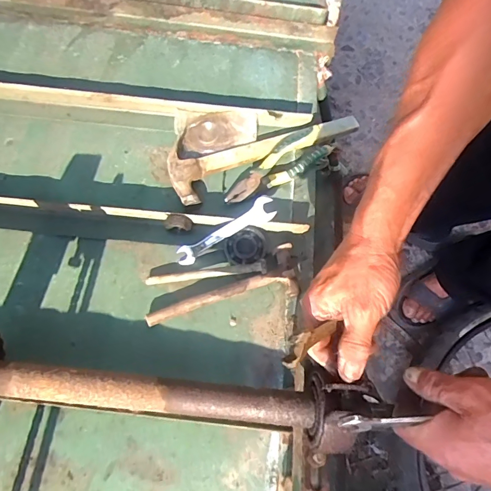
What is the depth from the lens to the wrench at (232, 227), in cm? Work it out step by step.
Edge pixels: (177, 253), (272, 200)
True span parallel to the image plane ≈ 15.3 cm
Span in the image = √((272 - 177)² + (253 - 200)²) = 109 px
Focal length ≈ 390 px
Distance = focal length · true span / span in the image = 390 · 15.3 / 109 = 54.7 cm
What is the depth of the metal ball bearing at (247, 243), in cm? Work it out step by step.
Edge pixels: (223, 246), (266, 246)
True span parallel to the image plane ≈ 6.1 cm
Span in the image = 266 - 223 = 43 px
Distance = focal length · true span / span in the image = 390 · 6.1 / 43 = 55.3 cm
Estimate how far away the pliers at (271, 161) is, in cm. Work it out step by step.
Edge pixels: (225, 202), (318, 124)
True span parallel to the image plane ≈ 18.9 cm
Span in the image = √((318 - 225)² + (202 - 124)²) = 121 px
Distance = focal length · true span / span in the image = 390 · 18.9 / 121 = 60.9 cm
